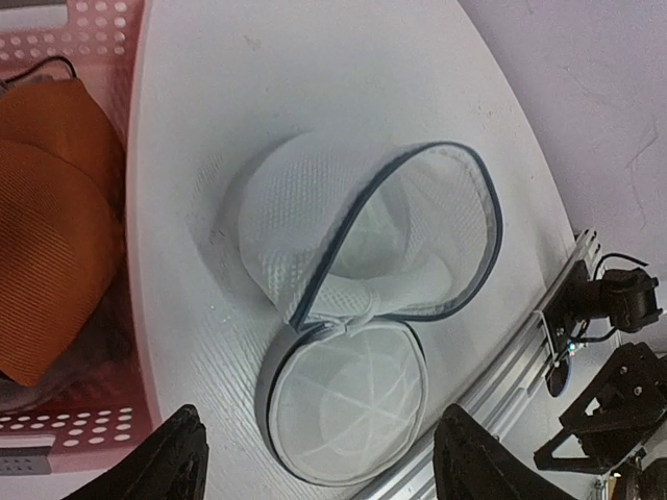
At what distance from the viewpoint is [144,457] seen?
6.2 centimetres

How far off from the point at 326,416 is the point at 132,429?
5.67 inches

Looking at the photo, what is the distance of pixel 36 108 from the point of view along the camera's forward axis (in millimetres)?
165

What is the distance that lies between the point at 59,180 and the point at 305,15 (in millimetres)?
325

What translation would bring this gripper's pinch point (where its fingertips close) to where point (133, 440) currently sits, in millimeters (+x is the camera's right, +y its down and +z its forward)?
(-94, 45, 49)

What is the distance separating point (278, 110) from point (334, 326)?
0.642 feet

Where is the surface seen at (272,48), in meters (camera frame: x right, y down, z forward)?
(-0.053, -0.198, 0.320)

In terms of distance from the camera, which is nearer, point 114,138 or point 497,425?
point 114,138

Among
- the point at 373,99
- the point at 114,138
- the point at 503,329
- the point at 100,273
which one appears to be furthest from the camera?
the point at 503,329

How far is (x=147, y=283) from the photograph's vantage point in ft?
0.76

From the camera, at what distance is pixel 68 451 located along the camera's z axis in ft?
0.40

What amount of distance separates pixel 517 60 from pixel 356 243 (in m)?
0.54

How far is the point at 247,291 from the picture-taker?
0.869 feet

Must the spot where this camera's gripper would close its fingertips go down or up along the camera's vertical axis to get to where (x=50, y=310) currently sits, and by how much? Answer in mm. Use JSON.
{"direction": "up", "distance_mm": 19}

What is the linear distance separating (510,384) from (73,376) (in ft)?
1.47

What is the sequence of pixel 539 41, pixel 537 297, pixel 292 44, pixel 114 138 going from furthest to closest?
pixel 539 41
pixel 537 297
pixel 292 44
pixel 114 138

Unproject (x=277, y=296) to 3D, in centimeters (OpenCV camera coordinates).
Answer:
(-2.5, 2.7, 18.5)

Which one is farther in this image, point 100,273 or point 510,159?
point 510,159

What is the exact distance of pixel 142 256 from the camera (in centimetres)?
23.2

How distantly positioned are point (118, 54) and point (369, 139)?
252 millimetres

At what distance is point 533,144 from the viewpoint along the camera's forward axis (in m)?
0.54

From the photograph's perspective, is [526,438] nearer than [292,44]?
No

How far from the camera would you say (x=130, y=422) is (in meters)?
0.17

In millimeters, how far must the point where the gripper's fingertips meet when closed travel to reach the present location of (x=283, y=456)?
182

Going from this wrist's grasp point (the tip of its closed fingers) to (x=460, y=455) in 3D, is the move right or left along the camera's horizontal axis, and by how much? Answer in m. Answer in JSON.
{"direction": "right", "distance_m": 0.036}

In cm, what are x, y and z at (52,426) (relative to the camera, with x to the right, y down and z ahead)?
(-15.8, 10.5, 14.5)

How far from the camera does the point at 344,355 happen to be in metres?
0.26
